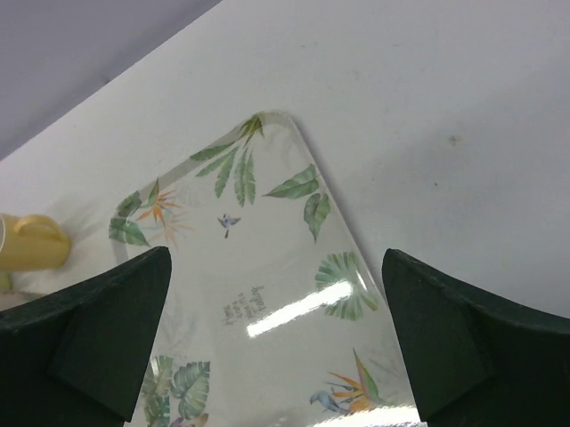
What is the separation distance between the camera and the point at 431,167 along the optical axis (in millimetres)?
362

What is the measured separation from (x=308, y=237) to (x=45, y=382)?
1.083 ft

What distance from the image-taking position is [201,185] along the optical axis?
46.9 centimetres

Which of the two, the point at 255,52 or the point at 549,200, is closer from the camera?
the point at 549,200

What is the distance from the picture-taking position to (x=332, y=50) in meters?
0.443

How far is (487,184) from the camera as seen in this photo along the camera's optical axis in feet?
1.108

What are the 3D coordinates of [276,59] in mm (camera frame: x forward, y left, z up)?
(475, 9, 208)

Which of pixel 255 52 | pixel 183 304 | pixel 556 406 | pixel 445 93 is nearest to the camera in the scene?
pixel 556 406

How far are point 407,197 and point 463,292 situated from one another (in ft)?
0.928

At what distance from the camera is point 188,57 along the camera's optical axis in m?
0.543

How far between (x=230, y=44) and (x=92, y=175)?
0.995 ft

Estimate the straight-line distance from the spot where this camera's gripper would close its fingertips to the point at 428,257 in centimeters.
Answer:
24.4

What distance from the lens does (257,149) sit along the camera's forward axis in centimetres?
44.8

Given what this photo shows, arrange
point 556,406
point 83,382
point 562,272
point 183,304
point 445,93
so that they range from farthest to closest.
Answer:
point 183,304 → point 445,93 → point 562,272 → point 83,382 → point 556,406

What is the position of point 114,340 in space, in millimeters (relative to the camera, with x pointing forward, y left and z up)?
(99, 48, -37)

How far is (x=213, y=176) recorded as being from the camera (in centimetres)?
46.5

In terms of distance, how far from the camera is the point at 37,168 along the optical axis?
626mm

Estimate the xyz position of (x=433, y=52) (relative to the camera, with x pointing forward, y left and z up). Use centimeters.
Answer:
(39.1, -16.9, 18.1)

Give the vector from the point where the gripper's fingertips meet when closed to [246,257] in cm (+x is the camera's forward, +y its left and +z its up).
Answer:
(26.6, 4.1, -3.5)

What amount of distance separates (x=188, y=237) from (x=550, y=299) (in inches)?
15.34

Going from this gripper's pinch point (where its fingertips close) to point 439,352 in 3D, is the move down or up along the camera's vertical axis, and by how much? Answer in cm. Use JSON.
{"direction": "down", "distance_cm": 2.1}

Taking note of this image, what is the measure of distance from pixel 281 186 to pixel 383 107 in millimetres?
148

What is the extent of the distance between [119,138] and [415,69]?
44.7 centimetres

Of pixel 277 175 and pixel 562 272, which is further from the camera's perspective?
pixel 277 175

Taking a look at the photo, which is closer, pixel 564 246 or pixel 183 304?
pixel 564 246

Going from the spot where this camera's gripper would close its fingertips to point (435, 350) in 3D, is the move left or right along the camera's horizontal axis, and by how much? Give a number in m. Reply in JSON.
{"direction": "right", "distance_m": 0.047}

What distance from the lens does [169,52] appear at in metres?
0.562
